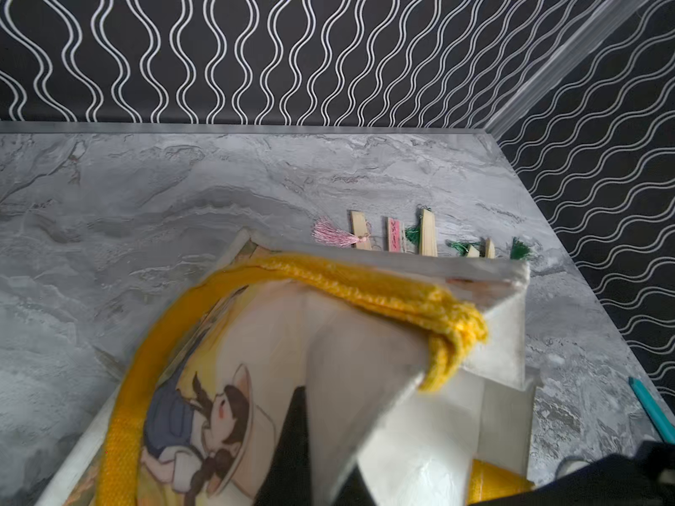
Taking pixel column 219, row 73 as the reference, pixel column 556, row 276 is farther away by 20 cm.
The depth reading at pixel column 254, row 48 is 38 cm.
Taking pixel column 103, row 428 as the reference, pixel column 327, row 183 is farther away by 23 cm.
